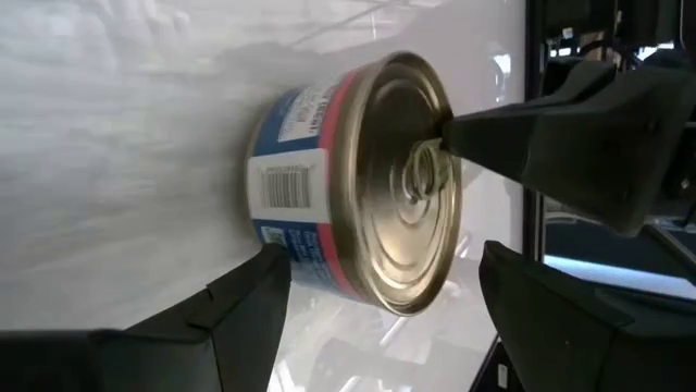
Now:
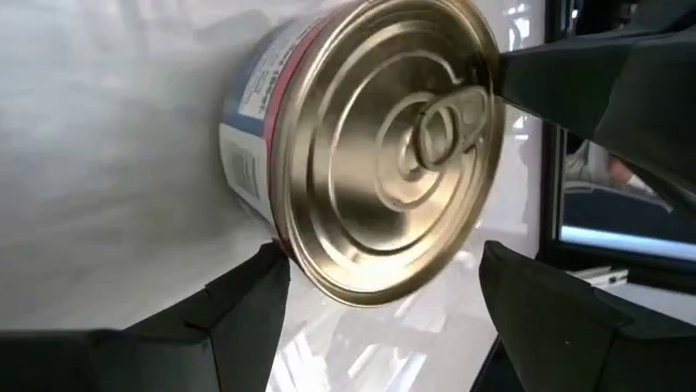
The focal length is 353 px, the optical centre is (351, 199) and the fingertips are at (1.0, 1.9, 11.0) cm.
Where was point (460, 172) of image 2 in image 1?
[439, 206]
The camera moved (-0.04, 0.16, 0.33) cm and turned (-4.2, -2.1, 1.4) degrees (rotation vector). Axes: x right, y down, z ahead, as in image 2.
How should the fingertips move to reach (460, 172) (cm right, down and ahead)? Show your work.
Match in image 1: (439, 206)
Lens distortion: small
Corrected for the turn = (439, 206) rotated by (4.2, 2.1, -1.4) degrees = (453, 178)
Disparity in x = 453 - 460 = -7 px, too small to triangulate
Depth by eye ~ 11.5 cm
Right of the camera = (x - centre x) * depth / focal length = (460 - 351) * 11.5 / 353 = 3.6 cm
Down from the camera = (y - centre y) * depth / focal length = (172 - 199) * 11.5 / 353 = -0.9 cm
Offset = (right, down, depth) - fingertips = (3.6, -0.9, 11.5) - (1.0, 1.9, 11.0) = (2.6, -2.8, 0.5) cm
Between the fingers? no
